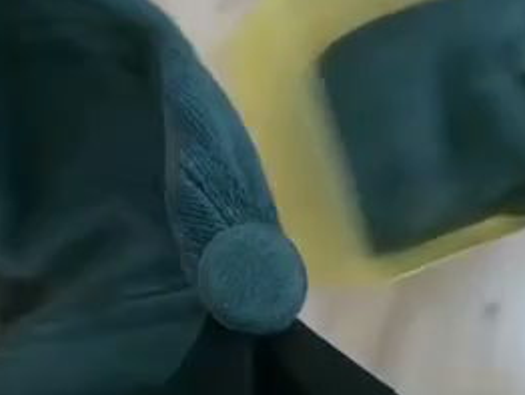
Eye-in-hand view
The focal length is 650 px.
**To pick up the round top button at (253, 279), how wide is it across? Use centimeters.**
1.6 cm.

